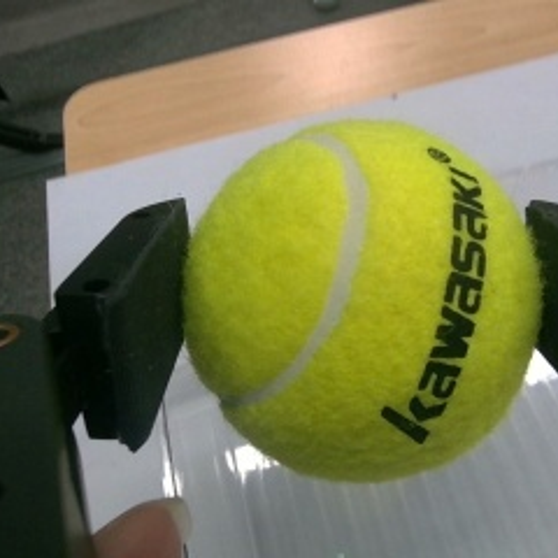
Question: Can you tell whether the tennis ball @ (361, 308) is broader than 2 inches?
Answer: yes

